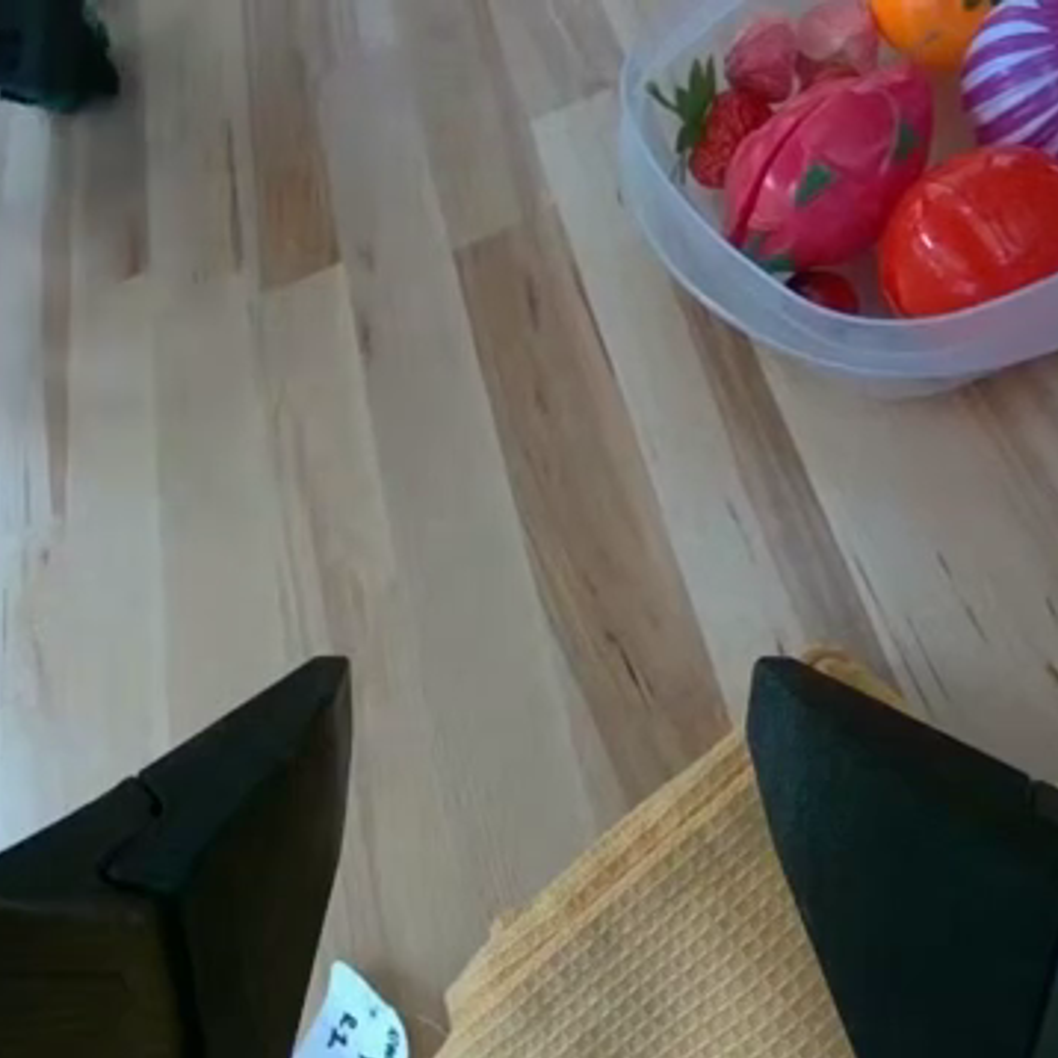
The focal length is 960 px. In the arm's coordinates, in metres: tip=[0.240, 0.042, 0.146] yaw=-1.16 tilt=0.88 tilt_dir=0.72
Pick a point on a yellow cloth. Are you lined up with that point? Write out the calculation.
Yellow cloth: at (648, 964)
Where the gripper would land, going straight down: (726, 863)
Error right in the picture ~ -0.020 m
Error up in the picture ~ -0.019 m
Picture right, in the arm's axes = (cos(yaw), sin(yaw)) = (cos(-1.16), sin(-1.16)) = (0.399, -0.917)
Picture up, in the arm's axes = (-sin(yaw), cos(yaw)) = (0.917, 0.399)
Move = error right * picture right + error up * picture up = -0.020 * (0.399, -0.917) + (-0.019) * (0.917, 0.399) = (-0.025, 0.011) m
New position = tip + move = (0.240, 0.042) + (-0.025, 0.011) = (0.215, 0.053) m
Distance to move = sqrt((-0.025)**2 + 0.011**2) = 0.027 m
Lined up (within 0.02 m)? 0.027 >= 0.02, so no
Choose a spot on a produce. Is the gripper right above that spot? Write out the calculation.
Produce: at (997, 220)
Where the gripper would land, going straight down: (726, 863)
Error right in the picture ~ 0.091 m
Error up in the picture ~ 0.161 m
Picture right, in the arm's axes = (cos(yaw), sin(yaw)) = (cos(-1.16), sin(-1.16)) = (0.399, -0.917)
Picture up, in the arm's axes = (-sin(yaw), cos(yaw)) = (0.917, 0.399)
Move = error right * picture right + error up * picture up = 0.091 * (0.399, -0.917) + 0.161 * (0.917, 0.399) = (0.184, -0.019) m
New position = tip + move = (0.240, 0.042) + (0.184, -0.019) = (0.424, 0.023) m
Distance to move = sqrt(0.184**2 + (-0.019)**2) = 0.185 m
Lined up (within 0.02 m)? 0.185 >= 0.02, so no
